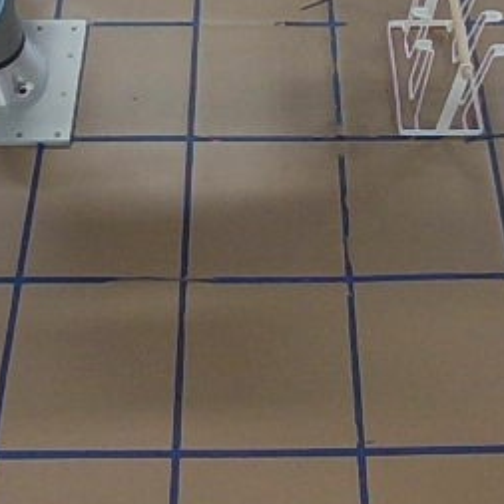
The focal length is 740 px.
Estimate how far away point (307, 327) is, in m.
1.023
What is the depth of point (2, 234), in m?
1.097
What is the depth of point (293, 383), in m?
0.987
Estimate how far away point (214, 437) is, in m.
0.954
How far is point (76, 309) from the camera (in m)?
1.042
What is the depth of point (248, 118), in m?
1.197
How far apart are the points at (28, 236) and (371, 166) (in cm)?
53.2
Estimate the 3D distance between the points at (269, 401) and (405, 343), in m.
0.202
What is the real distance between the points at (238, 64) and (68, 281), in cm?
46.1
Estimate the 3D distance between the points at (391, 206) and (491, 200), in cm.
15.3
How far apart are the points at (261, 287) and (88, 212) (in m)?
0.292
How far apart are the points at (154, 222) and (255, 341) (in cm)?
24.0
